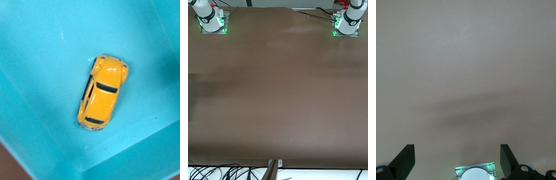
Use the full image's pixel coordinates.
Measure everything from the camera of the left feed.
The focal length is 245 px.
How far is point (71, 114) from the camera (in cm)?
36.1
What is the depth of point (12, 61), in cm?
32.1
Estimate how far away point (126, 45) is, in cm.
34.0
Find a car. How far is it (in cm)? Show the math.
Position in the image: (101, 92)
Endpoints: (90, 129), (114, 57)
Span in pixels = sqrt((114 - 90)**2 + (129 - 57)**2) = 76 px
True span ~ 10.8 cm
Distance from the camera = focal length * true span / span in pixels = 245 * 10.8 / 76 = 34.8 cm
